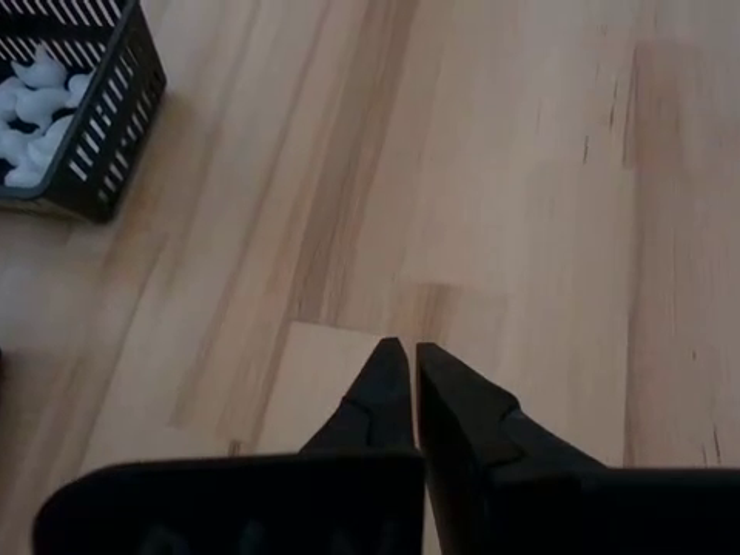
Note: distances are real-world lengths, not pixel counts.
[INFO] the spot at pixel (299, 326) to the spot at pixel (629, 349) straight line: 13 cm
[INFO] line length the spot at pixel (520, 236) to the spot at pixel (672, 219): 6 cm
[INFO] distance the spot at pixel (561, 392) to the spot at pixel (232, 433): 13 cm
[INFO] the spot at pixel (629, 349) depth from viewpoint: 18 cm
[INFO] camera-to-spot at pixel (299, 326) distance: 21 cm
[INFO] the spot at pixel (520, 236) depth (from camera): 21 cm
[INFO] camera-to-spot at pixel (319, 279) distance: 21 cm
